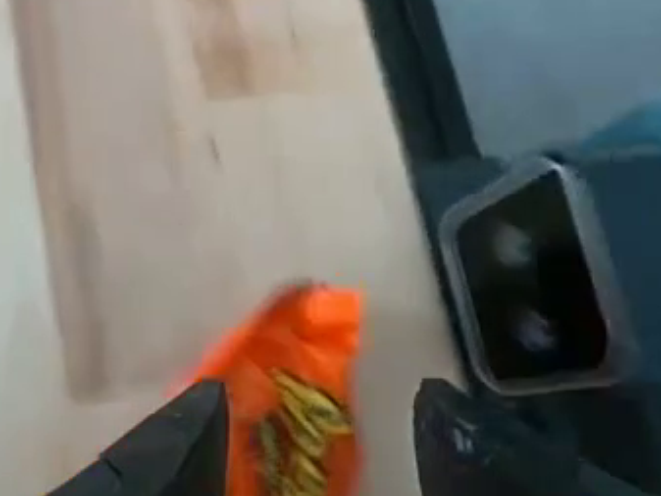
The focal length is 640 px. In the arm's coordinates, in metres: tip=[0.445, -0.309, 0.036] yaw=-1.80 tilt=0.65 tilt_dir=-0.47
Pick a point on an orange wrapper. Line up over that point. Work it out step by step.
Orange wrapper: at (295, 473)
Spot straight below the gripper: (299, 423)
Gap right in the image ≈ -0.001 m
Gap up in the image ≈ -0.009 m
Image right, in the arm's axes = (cos(yaw), sin(yaw)) = (cos(-1.80), sin(-1.80)) = (-0.227, -0.974)
Image up, in the arm's axes = (-sin(yaw), cos(yaw)) = (0.974, -0.227)
Move = gap right × image right + gap up × image up = -0.001 × (-0.227, -0.974) + (-0.009) × (0.974, -0.227) = (-0.009, 0.003) m
Goal = tip + move = (0.445, -0.309) + (-0.009, 0.003) = (0.436, -0.306) m
Length of the move = √((-0.009)² + 0.003²) = 0.009 m
Lined up before moving (within 0.02 m)? 0.009 < 0.02, so yes
